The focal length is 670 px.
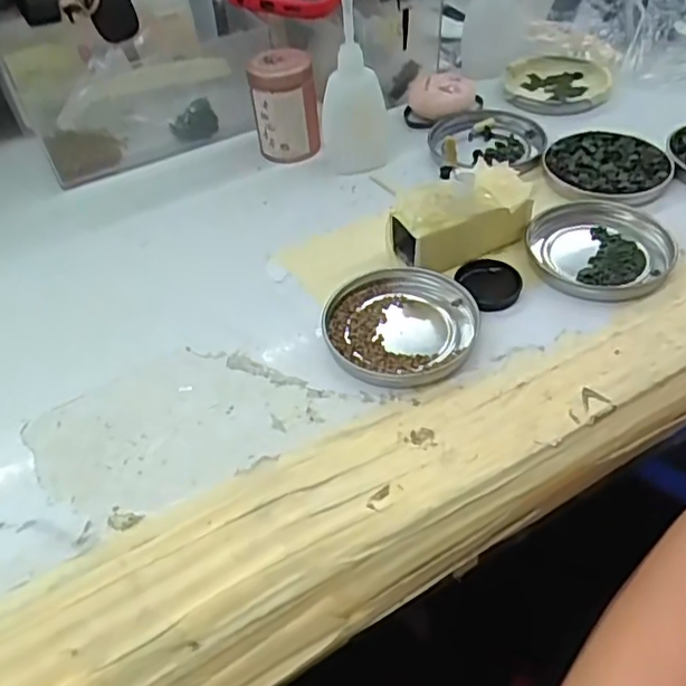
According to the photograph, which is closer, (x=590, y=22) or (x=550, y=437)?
(x=550, y=437)

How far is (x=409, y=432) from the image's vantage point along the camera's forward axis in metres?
0.307

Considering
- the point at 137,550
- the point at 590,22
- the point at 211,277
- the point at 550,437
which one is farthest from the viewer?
the point at 590,22

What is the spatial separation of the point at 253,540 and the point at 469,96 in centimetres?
38.5

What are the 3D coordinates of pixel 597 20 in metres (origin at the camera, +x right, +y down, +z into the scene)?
(0.219, -0.278, 0.577)

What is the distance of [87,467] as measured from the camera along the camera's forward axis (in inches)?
12.12

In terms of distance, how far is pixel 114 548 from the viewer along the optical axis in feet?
0.897

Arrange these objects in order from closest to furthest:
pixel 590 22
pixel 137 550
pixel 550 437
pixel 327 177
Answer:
1. pixel 137 550
2. pixel 550 437
3. pixel 327 177
4. pixel 590 22

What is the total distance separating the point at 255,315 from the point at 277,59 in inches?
7.59

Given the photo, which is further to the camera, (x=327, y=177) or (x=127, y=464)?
(x=327, y=177)

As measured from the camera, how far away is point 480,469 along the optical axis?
29.1 centimetres

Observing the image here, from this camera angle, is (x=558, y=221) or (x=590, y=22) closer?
(x=558, y=221)

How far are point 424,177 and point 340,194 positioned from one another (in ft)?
0.196

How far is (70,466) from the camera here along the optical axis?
0.309m

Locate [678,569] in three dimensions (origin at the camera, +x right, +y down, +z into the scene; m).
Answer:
(0.141, 0.095, 0.282)

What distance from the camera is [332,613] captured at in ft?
0.849

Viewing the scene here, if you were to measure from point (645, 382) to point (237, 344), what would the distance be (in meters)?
0.204

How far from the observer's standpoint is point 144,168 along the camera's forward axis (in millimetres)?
489

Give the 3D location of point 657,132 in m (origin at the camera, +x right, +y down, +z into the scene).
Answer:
(0.247, -0.165, 0.525)

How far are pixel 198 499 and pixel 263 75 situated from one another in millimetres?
288

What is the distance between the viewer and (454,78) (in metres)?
0.496

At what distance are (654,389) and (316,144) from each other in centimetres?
28.6

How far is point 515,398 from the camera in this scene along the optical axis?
0.317m
